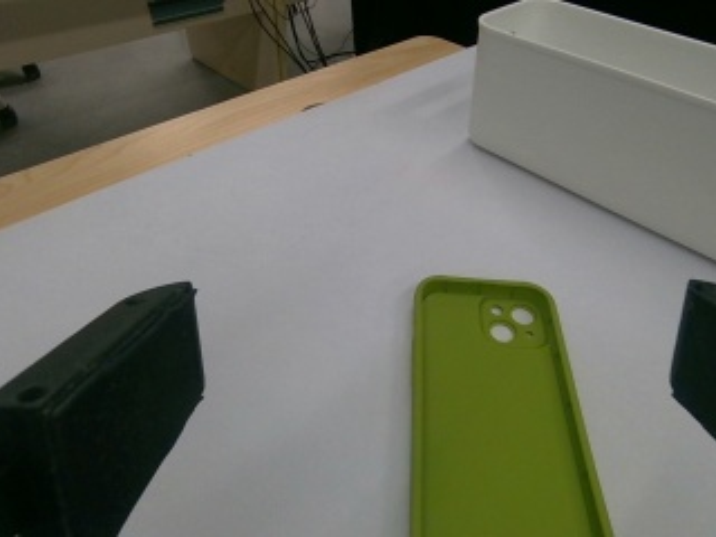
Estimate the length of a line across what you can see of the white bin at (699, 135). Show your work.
Actual size ≈ 12.9 cm
Edge pixels: (648, 226), (699, 43)
Size in the image = sqrt((699 - 648)^2 + (226 - 43)^2) = 190 px
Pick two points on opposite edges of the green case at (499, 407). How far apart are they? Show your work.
Actual size ≈ 7.4 cm
Edge pixels: (415, 407), (578, 407)
Size in the image = 578 - 415 = 163 px
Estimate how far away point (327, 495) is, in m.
0.197
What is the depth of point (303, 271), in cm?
28.6
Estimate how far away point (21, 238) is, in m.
0.294
